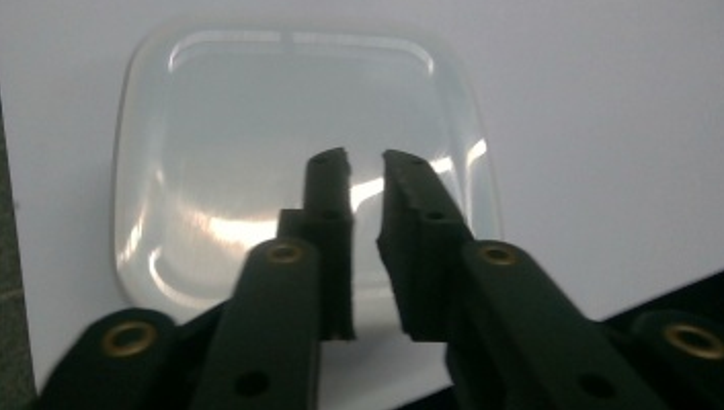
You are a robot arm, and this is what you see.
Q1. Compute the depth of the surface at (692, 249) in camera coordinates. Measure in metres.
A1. Approximately 0.25m

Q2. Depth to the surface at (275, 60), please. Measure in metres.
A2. Approximately 0.23m

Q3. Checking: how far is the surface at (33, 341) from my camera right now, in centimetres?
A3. Approximately 16cm

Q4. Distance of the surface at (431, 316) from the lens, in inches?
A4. Approximately 4in

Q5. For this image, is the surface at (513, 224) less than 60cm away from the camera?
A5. Yes

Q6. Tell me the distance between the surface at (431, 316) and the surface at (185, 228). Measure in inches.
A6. Approximately 5in

